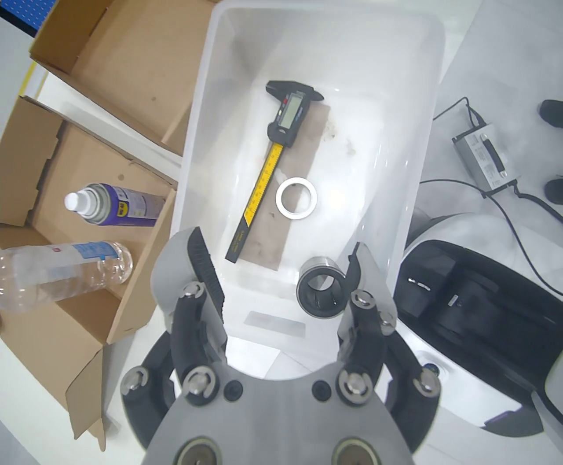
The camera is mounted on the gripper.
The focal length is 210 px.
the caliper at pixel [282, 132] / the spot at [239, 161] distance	6.7 cm
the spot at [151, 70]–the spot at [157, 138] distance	13.8 cm
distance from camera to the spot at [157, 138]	25.0 cm
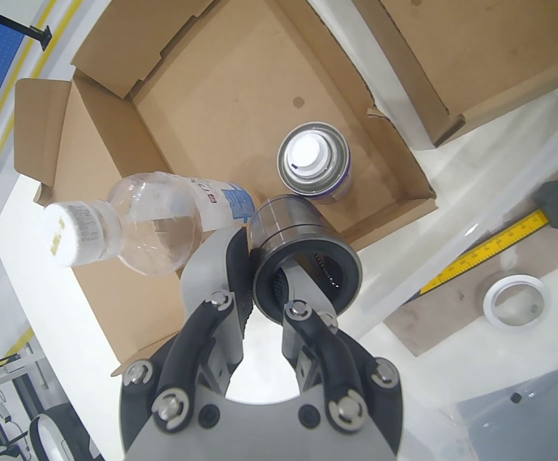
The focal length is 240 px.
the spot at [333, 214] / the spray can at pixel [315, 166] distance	11.2 cm
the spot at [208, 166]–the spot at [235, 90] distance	8.4 cm
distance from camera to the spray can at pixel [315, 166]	13.3 cm
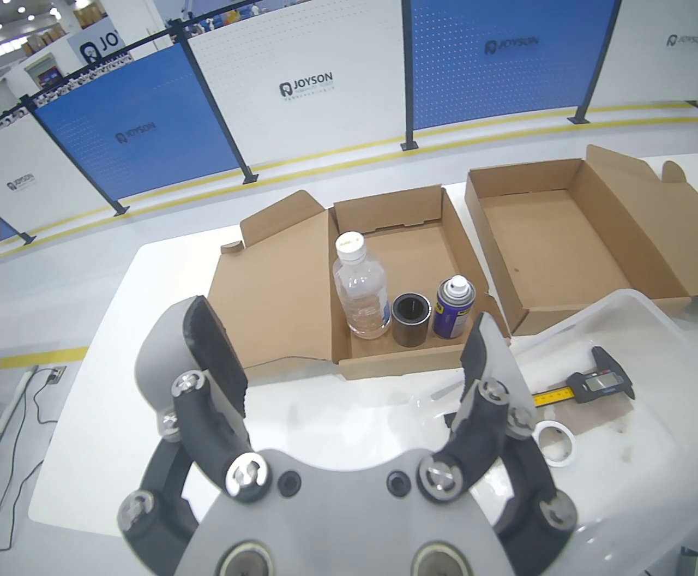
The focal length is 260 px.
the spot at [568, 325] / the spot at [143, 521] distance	35.7 cm
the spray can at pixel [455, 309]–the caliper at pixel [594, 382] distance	19.3 cm
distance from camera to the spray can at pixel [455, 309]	30.9 cm
